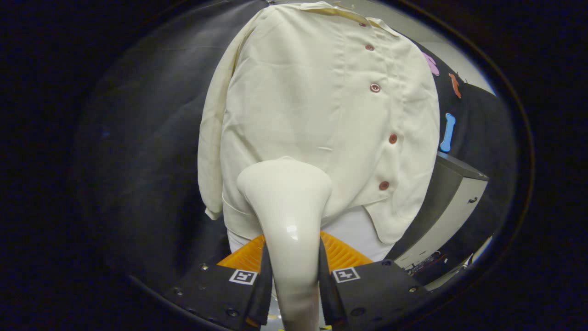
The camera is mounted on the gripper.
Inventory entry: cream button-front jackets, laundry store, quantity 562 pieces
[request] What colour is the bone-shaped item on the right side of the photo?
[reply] The bone-shaped item is blue.
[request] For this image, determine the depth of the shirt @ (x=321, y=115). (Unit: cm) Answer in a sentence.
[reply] I'd say 15.5 cm.
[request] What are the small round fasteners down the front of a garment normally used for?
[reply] They are normally used to fasten the garment closed.
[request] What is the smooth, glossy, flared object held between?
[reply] The gripper's two jaws
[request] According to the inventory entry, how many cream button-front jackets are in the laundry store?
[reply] The inventory entry lists 562 pieces.
